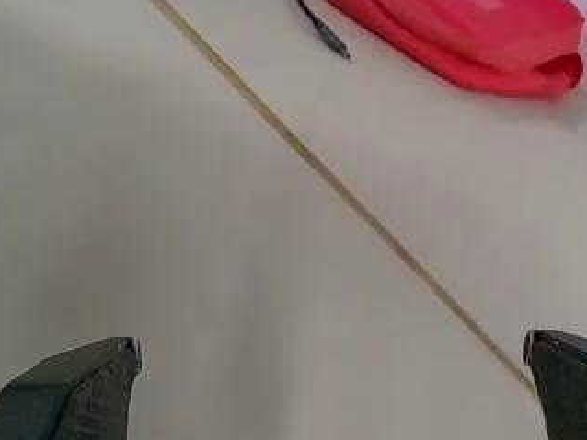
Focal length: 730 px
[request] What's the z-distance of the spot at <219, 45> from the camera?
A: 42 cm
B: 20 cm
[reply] A
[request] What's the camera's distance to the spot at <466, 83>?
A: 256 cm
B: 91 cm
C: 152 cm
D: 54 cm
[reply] D
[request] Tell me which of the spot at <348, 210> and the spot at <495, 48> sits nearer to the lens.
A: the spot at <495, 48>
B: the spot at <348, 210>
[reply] B
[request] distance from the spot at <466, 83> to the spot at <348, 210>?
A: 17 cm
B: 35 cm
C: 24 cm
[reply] C
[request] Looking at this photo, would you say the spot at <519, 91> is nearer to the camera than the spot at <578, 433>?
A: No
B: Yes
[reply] A
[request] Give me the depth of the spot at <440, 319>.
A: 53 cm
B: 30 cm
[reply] B
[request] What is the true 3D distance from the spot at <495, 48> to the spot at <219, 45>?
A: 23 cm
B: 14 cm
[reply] A
